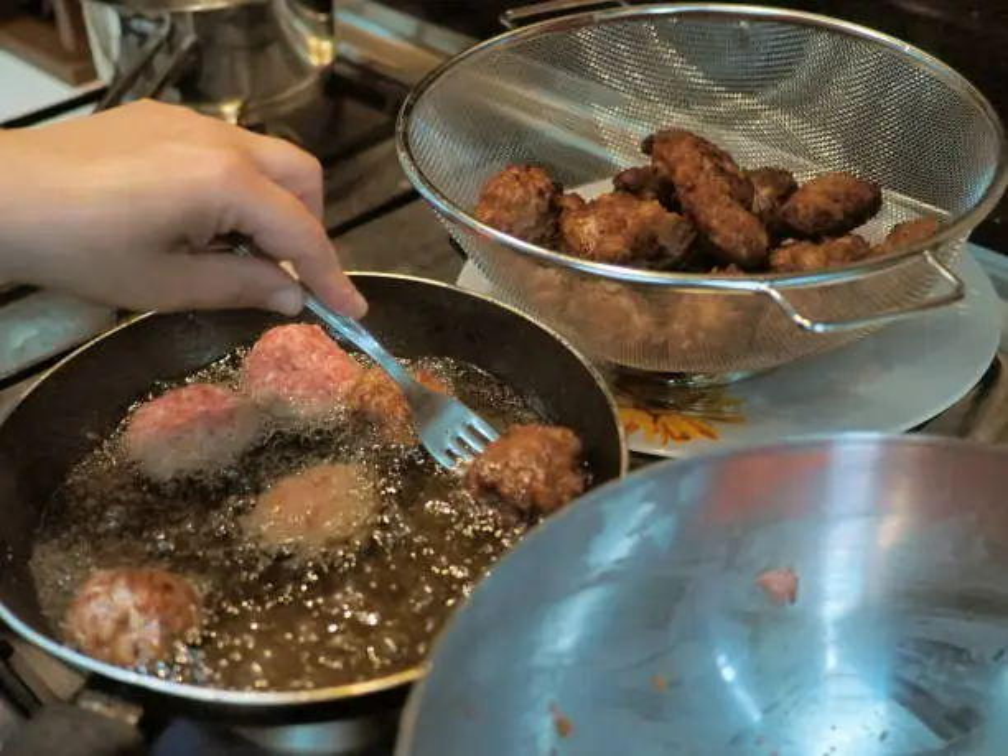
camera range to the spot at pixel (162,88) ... 94.2 cm
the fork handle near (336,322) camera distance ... 73.4 cm
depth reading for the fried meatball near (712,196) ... 77.9 cm
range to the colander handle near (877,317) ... 70.5 cm
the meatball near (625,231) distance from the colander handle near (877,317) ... 12.0 cm
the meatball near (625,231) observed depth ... 77.0 cm
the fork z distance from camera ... 73.3 cm
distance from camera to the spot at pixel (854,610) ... 64.1 cm
